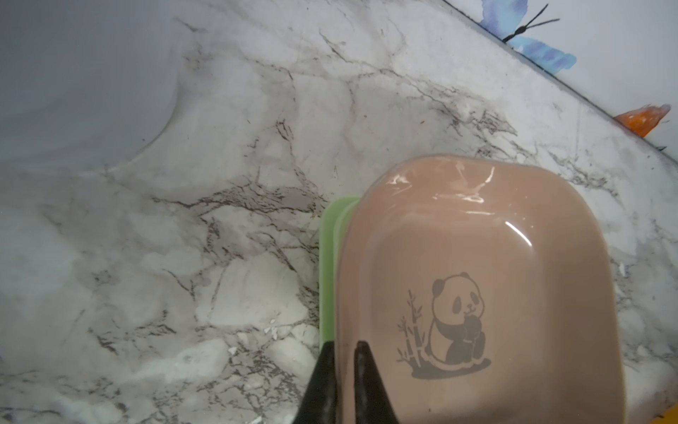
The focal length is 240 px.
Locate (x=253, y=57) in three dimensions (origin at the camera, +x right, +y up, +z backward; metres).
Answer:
(-0.057, 0.094, -0.152)

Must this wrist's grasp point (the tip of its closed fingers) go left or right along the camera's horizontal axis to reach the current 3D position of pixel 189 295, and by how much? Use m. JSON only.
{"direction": "left", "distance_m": 0.080}

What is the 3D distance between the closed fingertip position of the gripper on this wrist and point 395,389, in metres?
0.060

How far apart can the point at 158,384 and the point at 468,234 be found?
188mm

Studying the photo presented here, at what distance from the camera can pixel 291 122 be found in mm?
154

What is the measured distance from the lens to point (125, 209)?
12.1 cm

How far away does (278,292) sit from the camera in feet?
0.452

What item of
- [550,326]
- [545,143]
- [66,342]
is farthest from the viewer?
[545,143]

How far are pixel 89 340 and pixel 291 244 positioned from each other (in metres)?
0.102

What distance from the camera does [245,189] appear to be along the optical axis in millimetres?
139

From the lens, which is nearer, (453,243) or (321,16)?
(453,243)

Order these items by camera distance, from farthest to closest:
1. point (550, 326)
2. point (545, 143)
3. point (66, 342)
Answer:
point (545, 143)
point (550, 326)
point (66, 342)

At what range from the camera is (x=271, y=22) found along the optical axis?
0.159 meters

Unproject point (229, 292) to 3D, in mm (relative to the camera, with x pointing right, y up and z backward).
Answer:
(-62, -39, -130)

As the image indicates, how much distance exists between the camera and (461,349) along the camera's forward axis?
143 millimetres

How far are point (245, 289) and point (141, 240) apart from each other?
0.057 metres

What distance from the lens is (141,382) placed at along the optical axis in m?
0.116

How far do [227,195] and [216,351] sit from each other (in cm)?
7.8

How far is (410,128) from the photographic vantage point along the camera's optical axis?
0.600ft

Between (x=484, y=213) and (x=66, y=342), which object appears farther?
(x=484, y=213)

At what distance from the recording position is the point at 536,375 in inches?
5.87

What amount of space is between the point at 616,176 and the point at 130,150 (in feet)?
1.412

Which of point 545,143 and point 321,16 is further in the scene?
point 545,143

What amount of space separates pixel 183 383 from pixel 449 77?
0.268 meters

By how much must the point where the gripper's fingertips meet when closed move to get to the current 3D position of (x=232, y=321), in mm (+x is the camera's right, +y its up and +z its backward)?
(-60, -3, -34)

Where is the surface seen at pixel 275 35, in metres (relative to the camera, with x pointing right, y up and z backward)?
(-0.045, 0.113, -0.158)

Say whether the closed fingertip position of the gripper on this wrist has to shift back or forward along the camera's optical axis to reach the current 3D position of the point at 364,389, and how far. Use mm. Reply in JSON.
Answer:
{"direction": "back", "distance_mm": 28}
